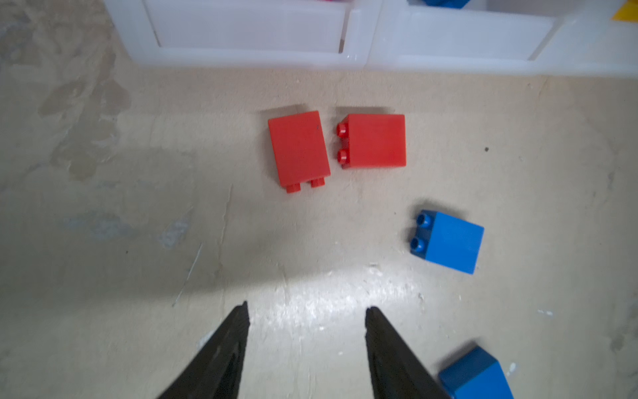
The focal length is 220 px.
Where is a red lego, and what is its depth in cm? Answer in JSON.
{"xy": [295, 130], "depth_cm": 13.5}
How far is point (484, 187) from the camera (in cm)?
17.1
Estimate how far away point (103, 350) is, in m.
0.134
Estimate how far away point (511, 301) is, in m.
0.175
